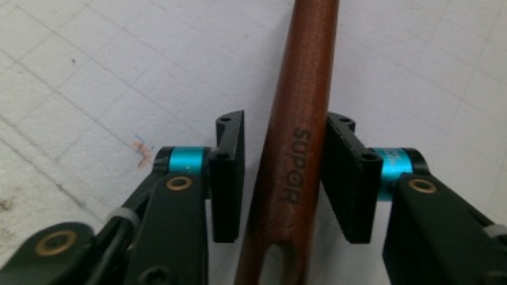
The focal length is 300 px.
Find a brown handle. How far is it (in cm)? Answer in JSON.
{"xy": [284, 201], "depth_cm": 6.9}
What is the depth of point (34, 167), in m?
0.11
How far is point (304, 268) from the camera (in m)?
0.07
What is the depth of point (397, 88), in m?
0.13
